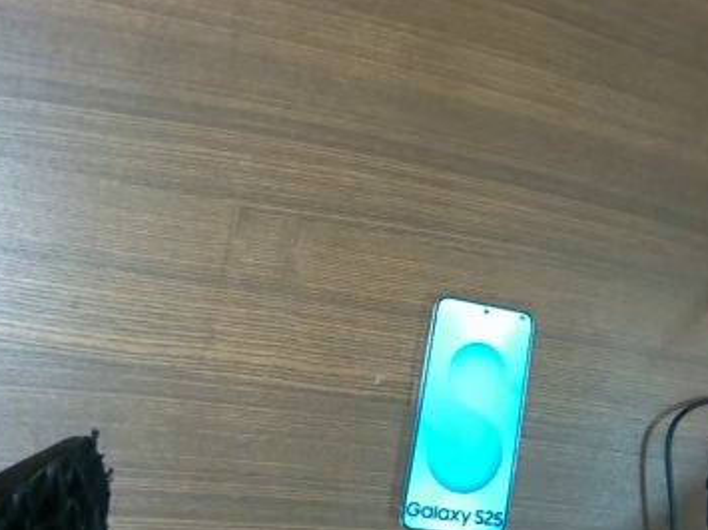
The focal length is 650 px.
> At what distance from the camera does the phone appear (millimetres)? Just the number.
415
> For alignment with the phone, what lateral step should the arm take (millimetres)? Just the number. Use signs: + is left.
-32
